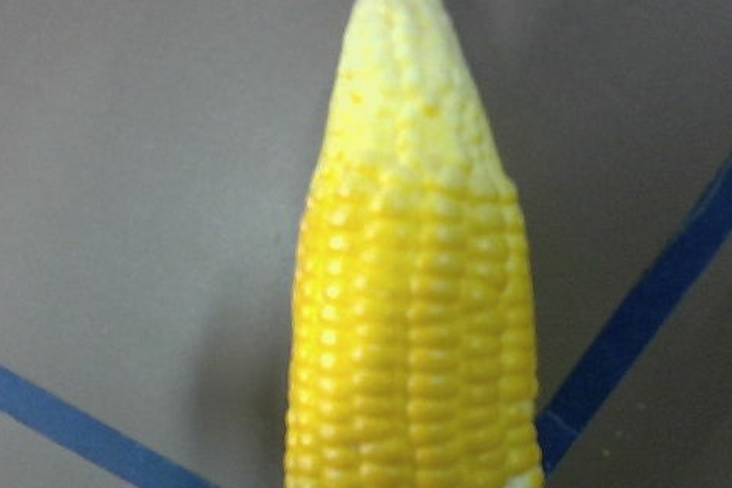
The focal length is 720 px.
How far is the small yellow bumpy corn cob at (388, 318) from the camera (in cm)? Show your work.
True size ≈ 4.1 cm
Opposite edges: (294, 318), (533, 318)
Apparent size = 533 − 294 = 239 px
Depth = focal length × true size ÷ apparent size = 720 × 4.1 ÷ 239 = 12.4 cm
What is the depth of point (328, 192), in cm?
11.7
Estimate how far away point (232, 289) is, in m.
0.152
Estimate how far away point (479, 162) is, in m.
0.115
